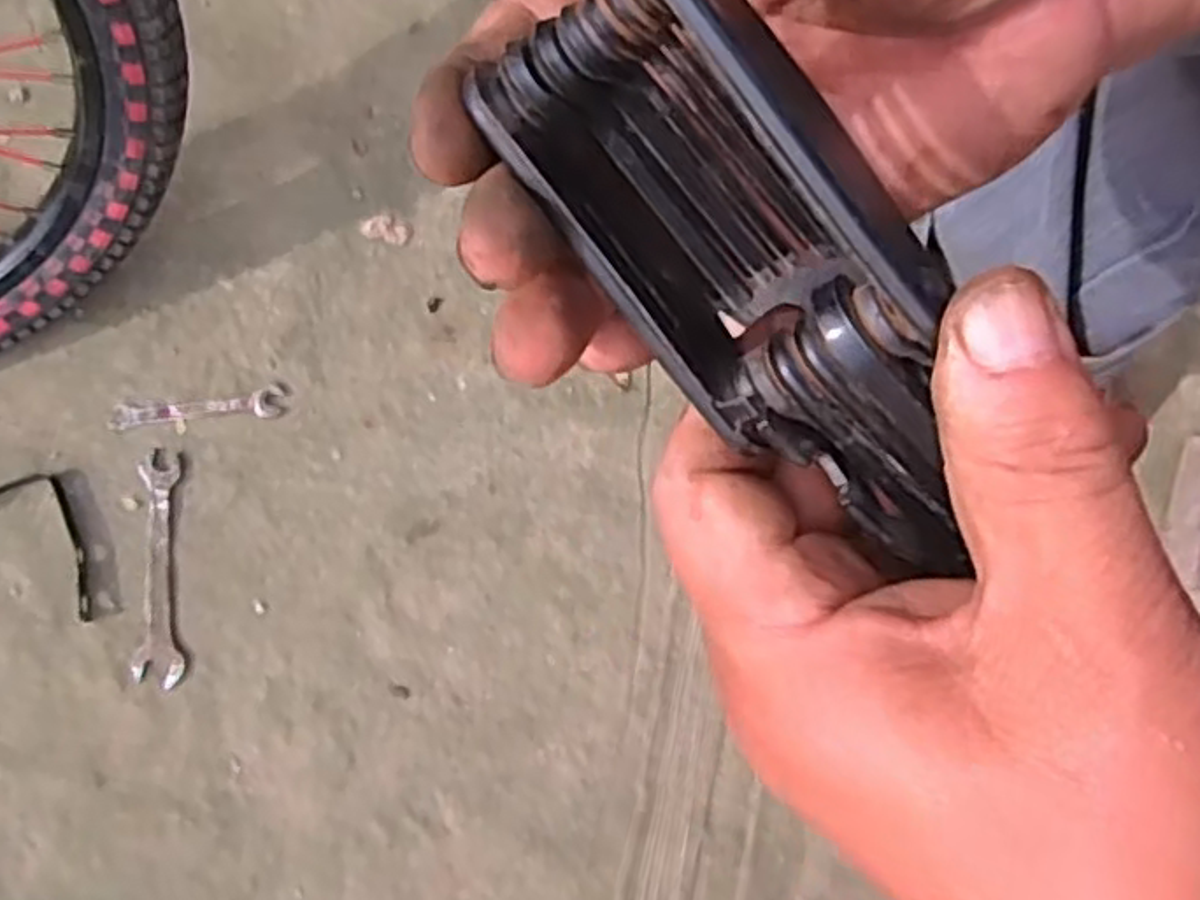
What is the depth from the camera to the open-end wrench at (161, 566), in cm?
67.4
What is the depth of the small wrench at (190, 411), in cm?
69.7
